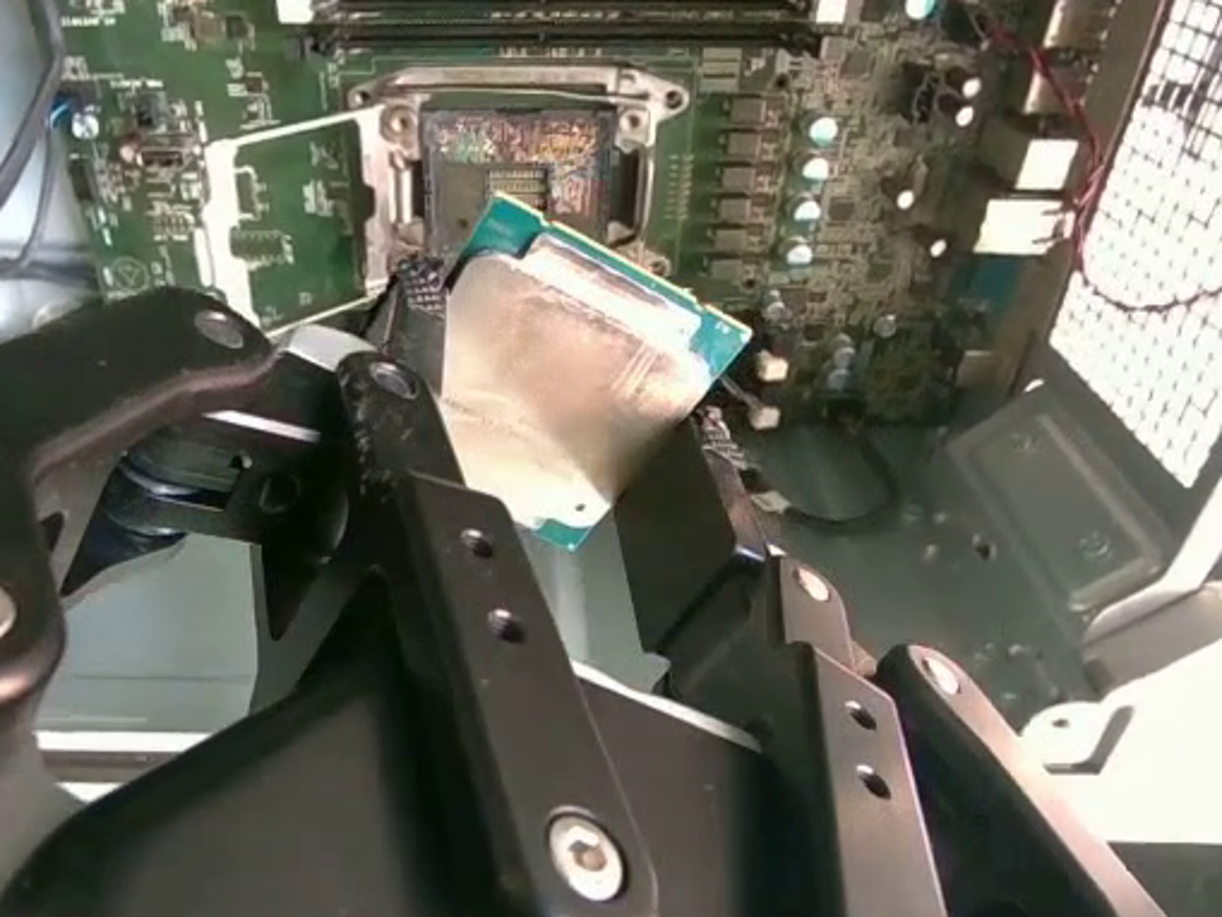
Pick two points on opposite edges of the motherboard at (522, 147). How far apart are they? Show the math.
Physical size ≈ 29.8 cm
Edge pixels: (73, 147), (1074, 147)
Size in the image = 1074 - 73 = 1001 px
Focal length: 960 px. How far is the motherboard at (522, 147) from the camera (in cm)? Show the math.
Distance = focal length · physical size / size in the image = 960 · 29.8 / 1001 = 28.6 cm
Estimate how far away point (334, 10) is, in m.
0.271
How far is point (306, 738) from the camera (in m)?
0.068
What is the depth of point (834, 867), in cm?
7.2
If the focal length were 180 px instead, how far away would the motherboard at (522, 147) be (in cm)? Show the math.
Distance = focal length · physical size / size in the image = 180 · 29.8 / 1001 = 5.4 cm
